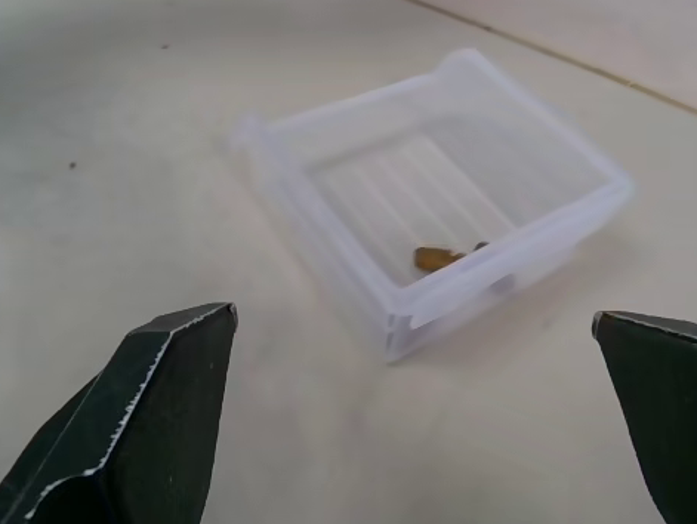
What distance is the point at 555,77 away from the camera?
277 millimetres

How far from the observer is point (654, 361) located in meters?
0.083

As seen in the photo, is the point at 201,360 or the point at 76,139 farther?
the point at 76,139

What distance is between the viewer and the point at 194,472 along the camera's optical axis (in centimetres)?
8.1

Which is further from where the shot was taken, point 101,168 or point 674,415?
point 101,168

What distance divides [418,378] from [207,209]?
9.3 cm

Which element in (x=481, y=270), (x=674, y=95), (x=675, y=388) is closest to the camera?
(x=675, y=388)

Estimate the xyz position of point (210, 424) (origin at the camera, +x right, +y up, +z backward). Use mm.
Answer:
(-21, -25, -90)

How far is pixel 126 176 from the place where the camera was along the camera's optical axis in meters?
0.211

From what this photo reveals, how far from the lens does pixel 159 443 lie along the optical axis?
2.71 inches

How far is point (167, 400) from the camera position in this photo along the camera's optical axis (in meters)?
0.071

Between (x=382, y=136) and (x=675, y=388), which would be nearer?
(x=675, y=388)

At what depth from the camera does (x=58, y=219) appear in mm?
196

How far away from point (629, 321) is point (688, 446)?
22 mm

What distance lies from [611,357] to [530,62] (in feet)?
0.728

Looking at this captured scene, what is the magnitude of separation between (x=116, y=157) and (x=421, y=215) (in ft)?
0.371

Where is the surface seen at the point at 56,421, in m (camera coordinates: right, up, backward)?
(-0.032, -0.017, -0.064)

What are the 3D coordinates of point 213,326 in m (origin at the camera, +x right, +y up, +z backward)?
(-0.021, -0.010, -0.093)

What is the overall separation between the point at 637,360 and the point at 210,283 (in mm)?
131

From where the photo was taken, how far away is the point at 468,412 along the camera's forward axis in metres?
0.164

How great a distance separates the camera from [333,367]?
17.1 cm

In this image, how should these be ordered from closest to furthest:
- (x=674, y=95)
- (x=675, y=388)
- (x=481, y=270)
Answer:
(x=675, y=388)
(x=481, y=270)
(x=674, y=95)

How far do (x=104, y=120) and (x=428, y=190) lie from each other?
0.127 meters
